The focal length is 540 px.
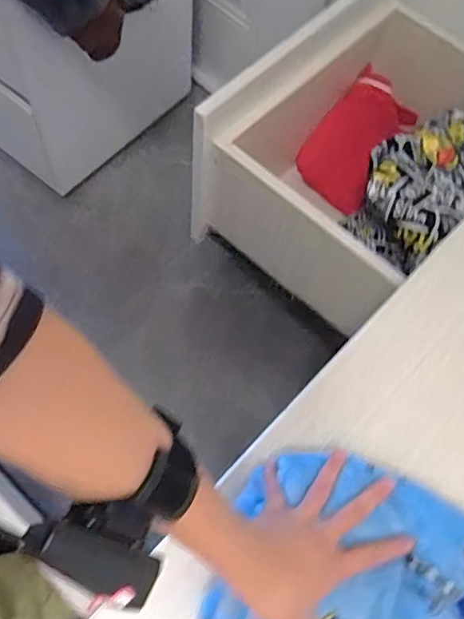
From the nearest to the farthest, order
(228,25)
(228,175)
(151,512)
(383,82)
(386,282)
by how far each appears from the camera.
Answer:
1. (151,512)
2. (386,282)
3. (228,175)
4. (383,82)
5. (228,25)

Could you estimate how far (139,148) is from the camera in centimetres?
119.3

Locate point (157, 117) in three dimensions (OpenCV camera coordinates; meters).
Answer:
(-0.161, -0.406, 1.206)

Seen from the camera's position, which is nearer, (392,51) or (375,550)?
(375,550)

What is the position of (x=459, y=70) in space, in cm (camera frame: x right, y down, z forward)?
(40.8, -42.4, 103.7)

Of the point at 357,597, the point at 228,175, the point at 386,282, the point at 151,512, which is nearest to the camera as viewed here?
the point at 151,512

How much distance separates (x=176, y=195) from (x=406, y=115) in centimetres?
47.4

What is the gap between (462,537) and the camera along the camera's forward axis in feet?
1.360

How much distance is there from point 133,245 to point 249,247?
0.325 meters

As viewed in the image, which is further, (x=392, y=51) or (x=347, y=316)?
(x=392, y=51)

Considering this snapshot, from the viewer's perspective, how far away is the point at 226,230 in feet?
3.028

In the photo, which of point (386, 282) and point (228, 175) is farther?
point (228, 175)

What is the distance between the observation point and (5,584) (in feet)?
2.000

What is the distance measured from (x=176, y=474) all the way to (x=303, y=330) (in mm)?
749

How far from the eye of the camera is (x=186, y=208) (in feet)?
3.716

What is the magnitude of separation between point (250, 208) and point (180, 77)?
499 millimetres

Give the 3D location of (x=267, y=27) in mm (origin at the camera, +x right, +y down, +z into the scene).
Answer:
(68, -546, 1125)

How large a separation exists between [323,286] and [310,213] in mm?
128

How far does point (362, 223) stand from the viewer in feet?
2.832

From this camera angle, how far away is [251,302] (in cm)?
105.9

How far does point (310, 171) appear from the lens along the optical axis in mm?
1065

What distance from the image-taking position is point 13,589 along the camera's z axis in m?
0.607

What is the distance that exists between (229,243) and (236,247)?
18mm
